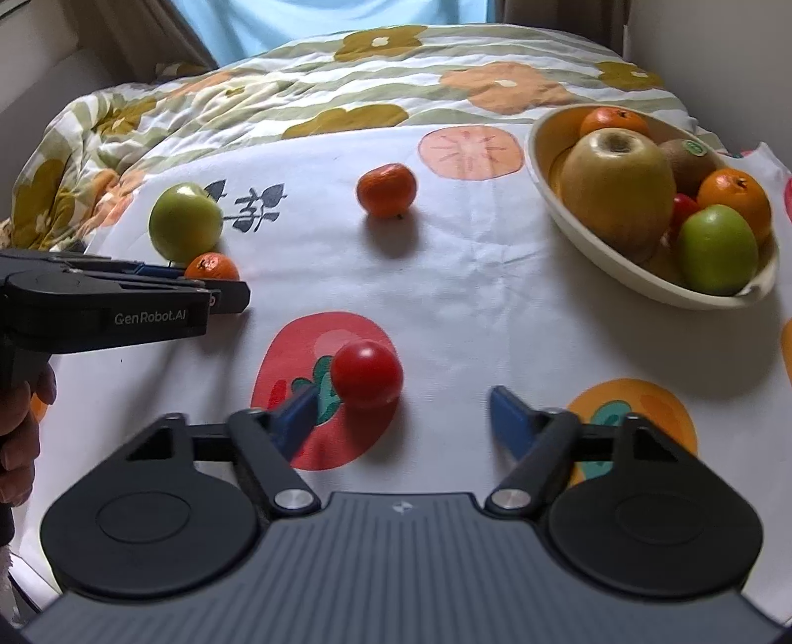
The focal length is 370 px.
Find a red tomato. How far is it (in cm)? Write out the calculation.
Location: (367, 376)
Edges: (331, 380), (401, 368)
Size in pixels = √((401 − 331)² + (380 − 368)²) = 71 px
Actual size ≈ 3.1 cm
Depth = focal length × actual size ÷ size in pixels = 370 × 3.1 ÷ 71 = 16.2 cm
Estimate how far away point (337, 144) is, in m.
0.294
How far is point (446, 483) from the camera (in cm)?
14.5
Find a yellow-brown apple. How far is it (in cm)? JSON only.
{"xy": [617, 184], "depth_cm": 15.8}
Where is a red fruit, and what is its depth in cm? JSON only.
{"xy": [686, 206], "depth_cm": 17.2}
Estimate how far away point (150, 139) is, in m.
0.778
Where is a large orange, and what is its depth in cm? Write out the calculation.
Location: (386, 190)
Edges: (359, 201), (415, 181)
Size in pixels = √((415 − 359)² + (201 − 181)²) = 59 px
Actual size ≈ 3.7 cm
Depth = focal length × actual size ÷ size in pixels = 370 × 3.7 ÷ 59 = 23.2 cm
